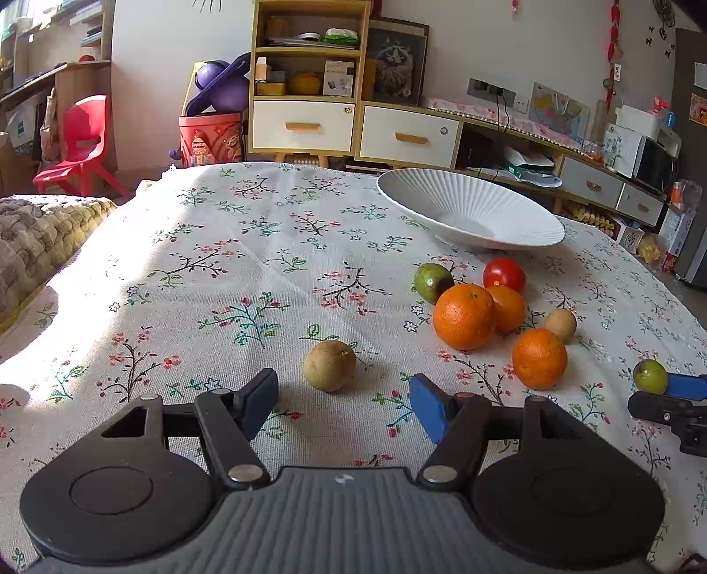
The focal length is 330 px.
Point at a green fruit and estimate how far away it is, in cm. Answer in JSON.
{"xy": [433, 281], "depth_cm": 21.6}
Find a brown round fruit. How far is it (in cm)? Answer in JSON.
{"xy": [329, 364], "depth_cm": 15.0}
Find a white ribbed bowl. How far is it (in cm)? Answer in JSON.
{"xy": [522, 230], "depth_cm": 32.3}
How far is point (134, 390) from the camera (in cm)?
13.9
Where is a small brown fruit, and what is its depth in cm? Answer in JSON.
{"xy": [560, 324], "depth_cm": 19.5}
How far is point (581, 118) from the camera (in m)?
1.198
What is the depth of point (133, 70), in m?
0.983
